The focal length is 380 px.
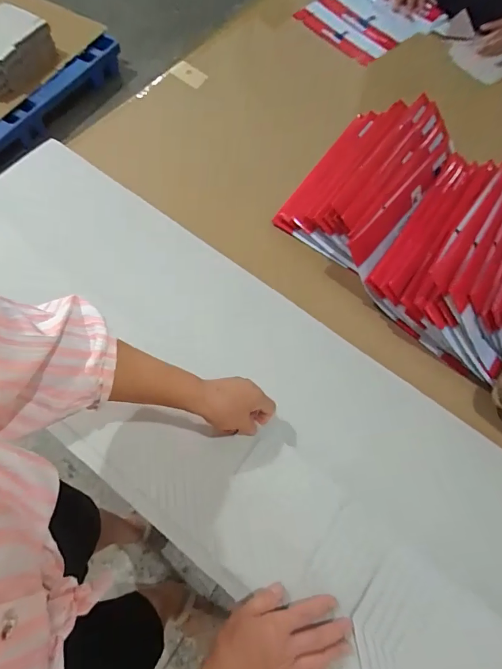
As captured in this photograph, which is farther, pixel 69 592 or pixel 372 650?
pixel 372 650

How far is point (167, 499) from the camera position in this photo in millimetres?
486

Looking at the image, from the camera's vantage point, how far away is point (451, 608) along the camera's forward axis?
45.3 centimetres

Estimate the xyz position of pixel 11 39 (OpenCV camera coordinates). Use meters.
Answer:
(-0.949, -1.170, 1.481)

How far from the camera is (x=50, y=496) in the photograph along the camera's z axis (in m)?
0.296

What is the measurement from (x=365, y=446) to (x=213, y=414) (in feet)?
0.757

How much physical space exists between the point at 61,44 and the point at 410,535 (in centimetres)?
222.1

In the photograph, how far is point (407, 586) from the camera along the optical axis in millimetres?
460

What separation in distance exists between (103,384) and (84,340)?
4.8 cm

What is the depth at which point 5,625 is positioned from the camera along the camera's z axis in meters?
0.201

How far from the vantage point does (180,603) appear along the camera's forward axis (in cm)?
95.1

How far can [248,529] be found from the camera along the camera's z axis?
1.586 ft

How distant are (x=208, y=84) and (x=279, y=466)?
0.854 meters

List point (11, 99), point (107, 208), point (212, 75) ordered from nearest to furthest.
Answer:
1. point (107, 208)
2. point (212, 75)
3. point (11, 99)

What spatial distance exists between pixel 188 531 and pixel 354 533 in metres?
0.209

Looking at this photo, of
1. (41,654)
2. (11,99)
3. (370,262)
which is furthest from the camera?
(11,99)

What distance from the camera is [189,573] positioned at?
42.52 inches

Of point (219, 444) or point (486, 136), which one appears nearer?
point (219, 444)

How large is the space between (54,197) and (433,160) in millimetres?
693

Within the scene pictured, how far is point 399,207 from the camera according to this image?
25.25 inches

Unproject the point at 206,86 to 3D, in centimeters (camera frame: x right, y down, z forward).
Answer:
(-10.5, -57.4, 87.8)

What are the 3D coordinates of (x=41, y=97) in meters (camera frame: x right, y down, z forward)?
(-0.838, -0.946, 1.498)
